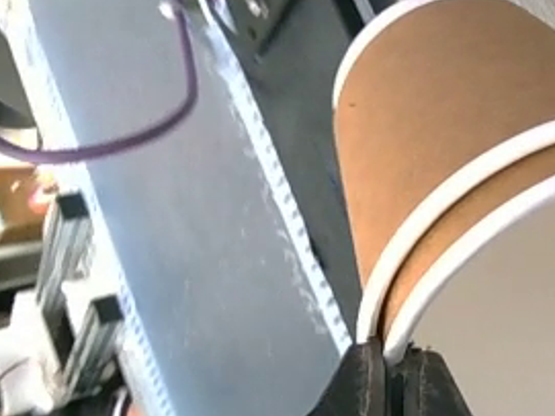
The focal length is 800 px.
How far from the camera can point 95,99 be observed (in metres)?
0.782

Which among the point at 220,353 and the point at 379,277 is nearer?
the point at 379,277

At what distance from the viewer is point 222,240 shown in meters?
0.578

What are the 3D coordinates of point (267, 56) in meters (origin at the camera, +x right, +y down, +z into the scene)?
(-0.004, -0.085, 0.468)

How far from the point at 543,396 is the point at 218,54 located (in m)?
0.388

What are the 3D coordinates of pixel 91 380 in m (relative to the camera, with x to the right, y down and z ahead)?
(-0.220, 0.208, 0.999)

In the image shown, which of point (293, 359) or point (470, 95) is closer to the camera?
point (470, 95)

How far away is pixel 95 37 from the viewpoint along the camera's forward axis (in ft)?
2.440

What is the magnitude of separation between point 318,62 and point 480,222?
0.307 meters

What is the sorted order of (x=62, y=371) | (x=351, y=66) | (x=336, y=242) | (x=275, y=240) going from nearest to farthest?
(x=351, y=66) < (x=336, y=242) < (x=275, y=240) < (x=62, y=371)

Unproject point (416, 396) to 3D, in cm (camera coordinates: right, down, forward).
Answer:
(2.0, 2.7, 11.1)

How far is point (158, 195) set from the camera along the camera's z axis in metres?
0.674

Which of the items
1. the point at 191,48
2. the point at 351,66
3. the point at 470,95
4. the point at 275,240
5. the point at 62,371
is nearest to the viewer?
the point at 470,95

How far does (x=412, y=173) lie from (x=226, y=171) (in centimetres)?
40.7

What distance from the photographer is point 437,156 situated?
0.475ft

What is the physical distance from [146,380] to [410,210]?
0.720 metres

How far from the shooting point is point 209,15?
1.708ft

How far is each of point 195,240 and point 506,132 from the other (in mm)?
501

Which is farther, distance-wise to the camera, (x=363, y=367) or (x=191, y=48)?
(x=191, y=48)

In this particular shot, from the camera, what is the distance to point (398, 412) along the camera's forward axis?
0.359ft

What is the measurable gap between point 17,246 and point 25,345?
2829 millimetres

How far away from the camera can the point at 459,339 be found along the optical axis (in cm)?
17.4

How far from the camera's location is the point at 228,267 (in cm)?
58.0
